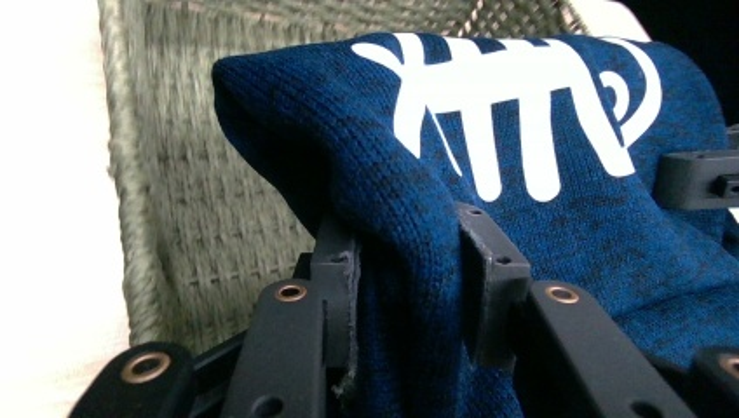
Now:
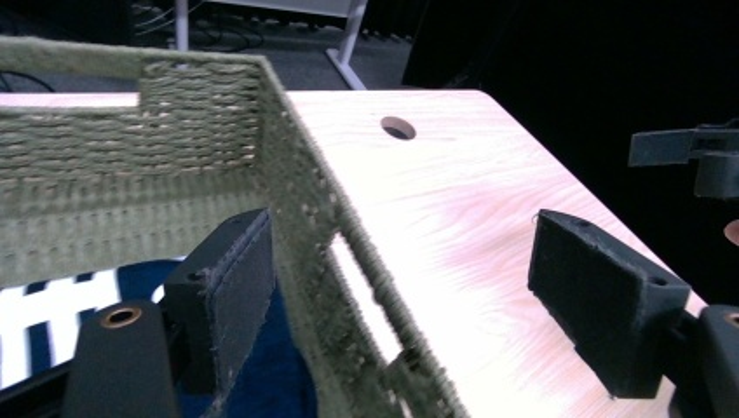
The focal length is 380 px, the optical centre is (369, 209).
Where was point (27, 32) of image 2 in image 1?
out of view
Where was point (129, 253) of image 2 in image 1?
hidden
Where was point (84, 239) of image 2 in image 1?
hidden
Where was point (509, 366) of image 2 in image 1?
hidden
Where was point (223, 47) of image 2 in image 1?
out of view
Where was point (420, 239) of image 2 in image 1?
hidden
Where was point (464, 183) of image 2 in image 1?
hidden
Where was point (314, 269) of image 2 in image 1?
hidden
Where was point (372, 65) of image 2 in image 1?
out of view
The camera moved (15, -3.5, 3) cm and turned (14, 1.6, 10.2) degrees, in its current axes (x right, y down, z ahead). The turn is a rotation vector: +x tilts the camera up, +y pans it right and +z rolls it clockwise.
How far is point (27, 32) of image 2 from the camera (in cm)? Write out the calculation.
Match in image 1: out of view, so can't triangulate
Depth by eye: about 128.8 cm
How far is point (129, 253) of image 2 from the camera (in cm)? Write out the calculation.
Match in image 1: hidden, so can't triangulate
Depth by eye: about 27.1 cm
